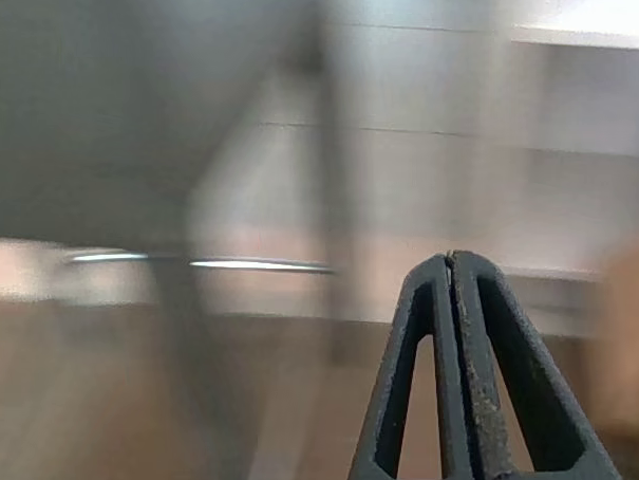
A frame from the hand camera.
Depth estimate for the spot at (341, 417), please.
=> It's 91.7 cm away.
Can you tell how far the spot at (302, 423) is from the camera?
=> It's about 91.5 cm away.
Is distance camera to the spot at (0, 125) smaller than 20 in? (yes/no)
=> yes
